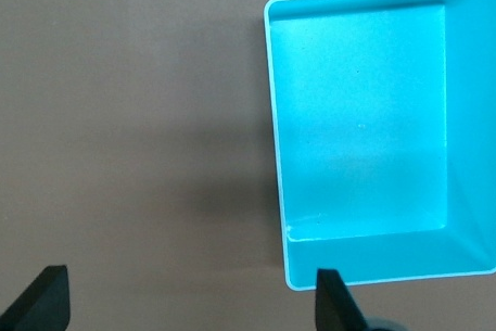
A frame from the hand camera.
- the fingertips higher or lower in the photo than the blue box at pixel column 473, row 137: lower
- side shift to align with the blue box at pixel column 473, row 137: 12 inches to the right
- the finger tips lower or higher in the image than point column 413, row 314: higher
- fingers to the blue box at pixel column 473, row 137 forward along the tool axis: 13 inches
